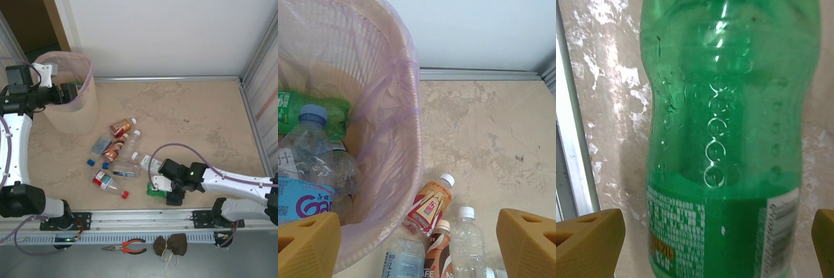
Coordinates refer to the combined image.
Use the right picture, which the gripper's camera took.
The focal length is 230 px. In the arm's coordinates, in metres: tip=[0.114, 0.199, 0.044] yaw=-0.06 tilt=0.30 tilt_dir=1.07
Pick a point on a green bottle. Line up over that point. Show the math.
Green bottle: at (724, 116)
Spot straight below the gripper: (718, 219)
Gap right in the picture ~ -0.001 m
Gap up in the picture ~ 0.045 m
Picture right, in the arm's axes = (cos(yaw), sin(yaw)) = (cos(-0.06), sin(-0.06)) = (0.998, -0.060)
Picture up, in the arm's axes = (-sin(yaw), cos(yaw)) = (0.060, 0.998)
Move = gap right * picture right + gap up * picture up = -0.001 * (0.998, -0.060) + 0.045 * (0.060, 0.998) = (0.002, 0.045) m
Goal = tip + move = (0.114, 0.199) + (0.002, 0.045) = (0.116, 0.244) m
Length of the move = sqrt(0.002**2 + 0.045**2) = 0.045 m
Already lined up (within 0.02 m)? 0.045 >= 0.02, so no
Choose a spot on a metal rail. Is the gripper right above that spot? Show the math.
Metal rail: at (556, 116)
Spot straight below the gripper: (718, 219)
Gap right in the picture ~ -0.078 m
Gap up in the picture ~ 0.040 m
Picture right, in the arm's axes = (cos(yaw), sin(yaw)) = (cos(-0.06), sin(-0.06)) = (0.998, -0.060)
Picture up, in the arm's axes = (-sin(yaw), cos(yaw)) = (0.060, 0.998)
Move = gap right * picture right + gap up * picture up = -0.078 * (0.998, -0.060) + 0.040 * (0.060, 0.998) = (-0.075, 0.045) m
Goal = tip + move = (0.114, 0.199) + (-0.075, 0.045) = (0.039, 0.244) m
Length of the move = sqrt((-0.075)**2 + 0.045**2) = 0.087 m
Lined up (within 0.02 m)? 0.087 >= 0.02, so no
